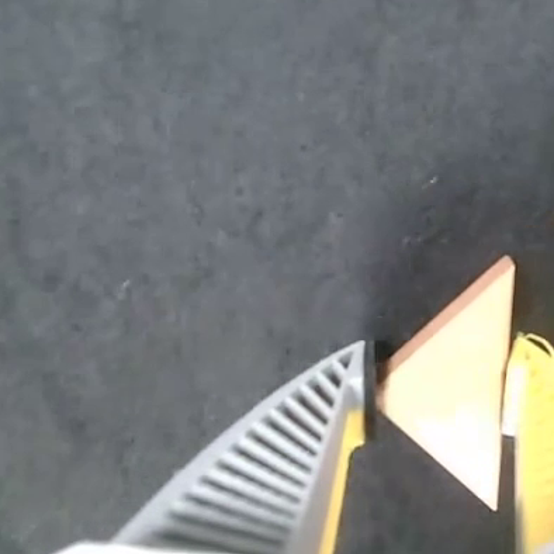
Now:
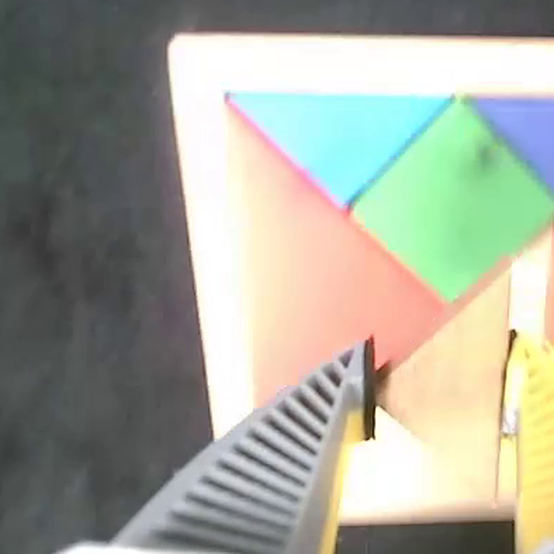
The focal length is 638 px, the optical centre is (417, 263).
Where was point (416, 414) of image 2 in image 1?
moved
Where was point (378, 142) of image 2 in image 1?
out of view
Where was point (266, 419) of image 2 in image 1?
on the gripper
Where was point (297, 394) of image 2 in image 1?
on the gripper
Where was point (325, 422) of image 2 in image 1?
on the gripper
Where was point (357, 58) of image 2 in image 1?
out of view
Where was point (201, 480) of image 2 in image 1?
on the gripper
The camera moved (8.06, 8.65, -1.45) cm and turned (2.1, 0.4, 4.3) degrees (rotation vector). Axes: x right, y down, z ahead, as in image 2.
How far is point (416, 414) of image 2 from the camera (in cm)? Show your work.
Same point in image 1: it moved, so can't triangulate
Depth by eye ~ 12.4 cm
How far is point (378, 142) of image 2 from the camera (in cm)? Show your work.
Same point in image 1: out of view, so can't triangulate
Depth by eye ~ 14.1 cm
